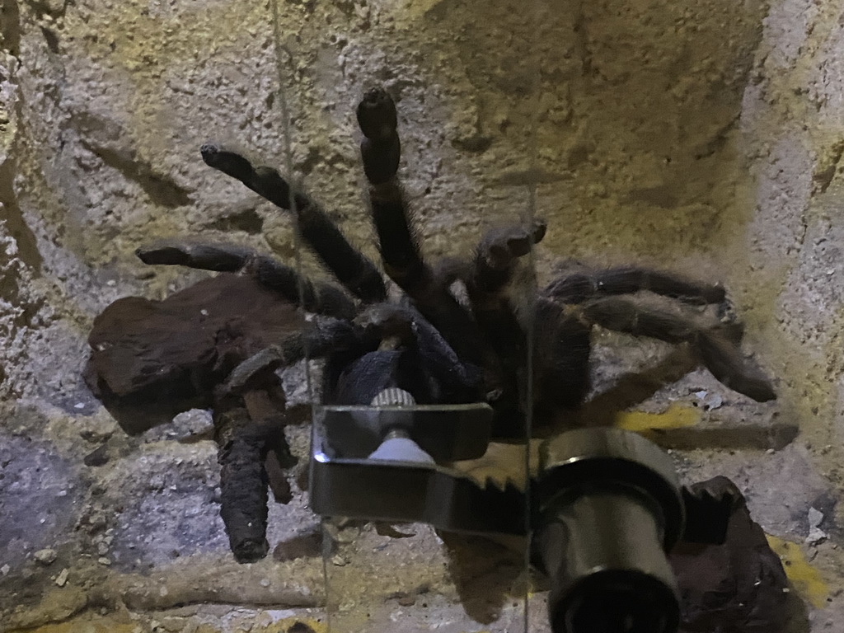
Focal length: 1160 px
Prompt: How far back from the lens is the reddish brown rock at (180, 346) (inches)? Just the number.
Response: 10.1

